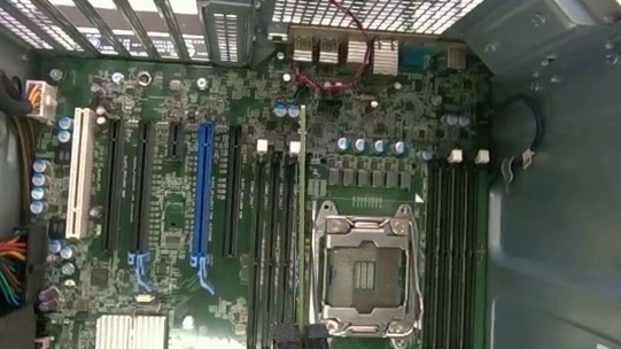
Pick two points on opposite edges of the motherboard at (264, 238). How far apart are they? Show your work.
True size: about 30.3 cm
Edges: (49, 245), (484, 232)
Size in the image = sqrt((484 - 49)^2 + (245 - 232)^2) = 435 px
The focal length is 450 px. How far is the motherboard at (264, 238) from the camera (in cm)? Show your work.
Distance from the camera = focal length * true size / size in the image = 450 * 30.3 / 435 = 31.3 cm
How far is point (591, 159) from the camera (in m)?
0.23
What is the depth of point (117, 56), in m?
0.31
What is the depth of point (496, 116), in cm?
32.6
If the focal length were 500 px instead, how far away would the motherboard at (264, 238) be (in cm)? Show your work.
Distance from the camera = focal length * true size / size in the image = 500 * 30.3 / 435 = 34.8 cm
